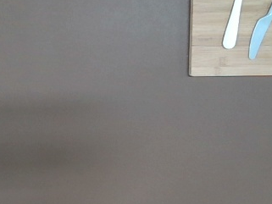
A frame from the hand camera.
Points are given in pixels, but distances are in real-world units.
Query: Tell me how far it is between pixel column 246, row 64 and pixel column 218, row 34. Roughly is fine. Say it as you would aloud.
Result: Eight centimetres
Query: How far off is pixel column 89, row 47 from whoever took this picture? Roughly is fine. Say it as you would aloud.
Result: Sixty centimetres
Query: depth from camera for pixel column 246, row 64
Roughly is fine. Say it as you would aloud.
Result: Sixty-three centimetres
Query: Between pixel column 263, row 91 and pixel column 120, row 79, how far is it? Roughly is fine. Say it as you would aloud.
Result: Twenty-seven centimetres
